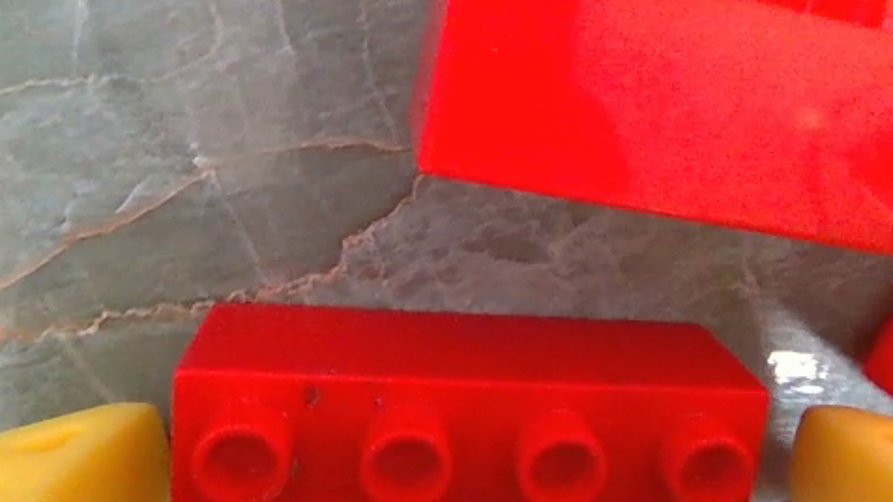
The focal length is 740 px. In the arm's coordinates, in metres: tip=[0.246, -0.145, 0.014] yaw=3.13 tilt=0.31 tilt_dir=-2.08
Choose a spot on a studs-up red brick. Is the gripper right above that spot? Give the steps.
Studs-up red brick: pixel (472, 428)
Spot straight below the gripper: (477, 439)
Gap right in the image ≈ -0.002 m
Gap up in the image ≈ 0.010 m
Image right, in the arm's axes = (cos(yaw), sin(yaw)) = (cos(3.13), sin(3.13)) = (-1.000, 0.012)
Image up, in the arm's axes = (-sin(yaw), cos(yaw)) = (-0.012, -1.000)
Move = gap right × image right + gap up × image up = -0.002 × (-1.000, 0.012) + 0.010 × (-0.012, -1.000) = (0.002, -0.010) m
New position = tip + move = (0.246, -0.145) + (0.002, -0.010) = (0.248, -0.155) m
Length of the move = √(0.002² + (-0.010)²) = 0.010 m
Lined up (within 0.02 m)? 0.010 < 0.02, so yes
